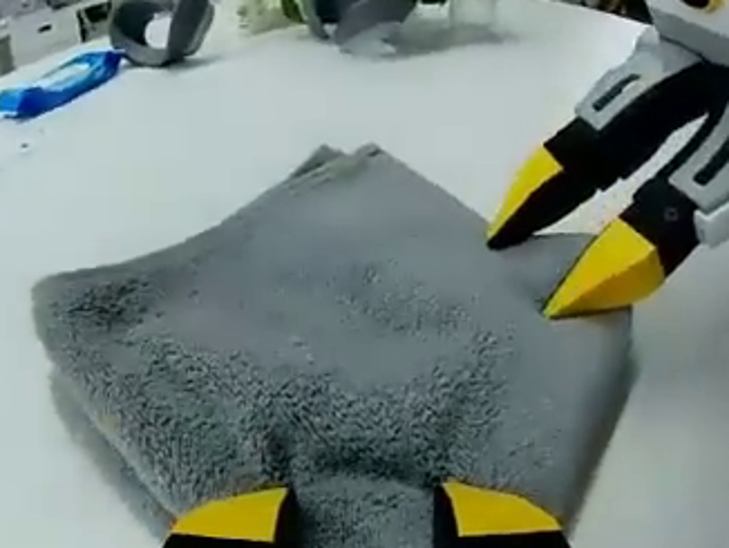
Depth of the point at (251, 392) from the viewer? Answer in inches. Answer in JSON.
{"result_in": 5}
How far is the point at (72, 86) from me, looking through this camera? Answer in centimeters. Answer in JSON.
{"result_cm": 47}
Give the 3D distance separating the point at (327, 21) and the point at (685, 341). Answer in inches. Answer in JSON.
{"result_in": 24}
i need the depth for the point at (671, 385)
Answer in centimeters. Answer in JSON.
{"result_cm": 17}
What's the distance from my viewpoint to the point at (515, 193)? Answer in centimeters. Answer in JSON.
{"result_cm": 20}
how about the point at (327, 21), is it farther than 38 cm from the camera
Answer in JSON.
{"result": true}
